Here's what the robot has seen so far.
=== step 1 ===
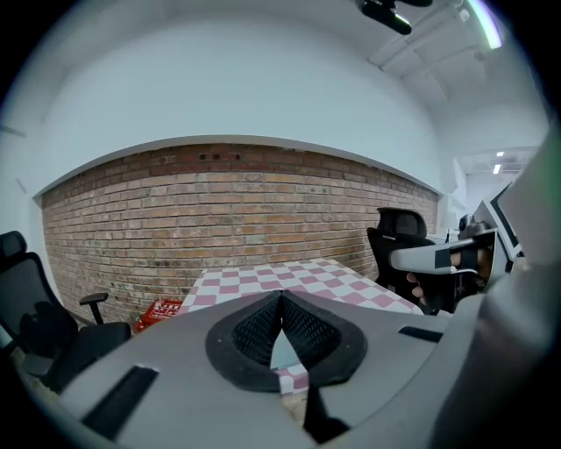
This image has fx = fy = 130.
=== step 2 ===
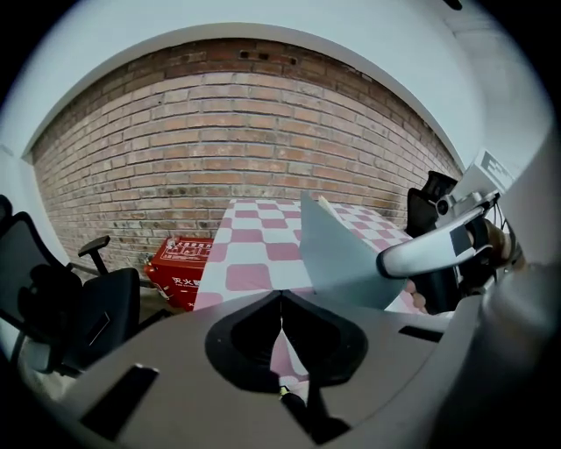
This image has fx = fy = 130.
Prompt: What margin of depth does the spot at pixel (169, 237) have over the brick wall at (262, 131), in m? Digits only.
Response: 0.134

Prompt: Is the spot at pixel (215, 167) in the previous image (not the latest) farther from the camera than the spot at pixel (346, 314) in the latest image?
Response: yep

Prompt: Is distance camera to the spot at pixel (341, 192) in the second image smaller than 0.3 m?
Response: nope

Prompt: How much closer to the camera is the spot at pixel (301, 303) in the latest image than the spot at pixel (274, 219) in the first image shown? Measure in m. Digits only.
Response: 0.663

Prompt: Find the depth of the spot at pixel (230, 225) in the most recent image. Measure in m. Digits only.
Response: 0.382

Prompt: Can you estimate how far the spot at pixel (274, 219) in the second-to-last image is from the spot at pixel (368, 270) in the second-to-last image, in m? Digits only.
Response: 0.945

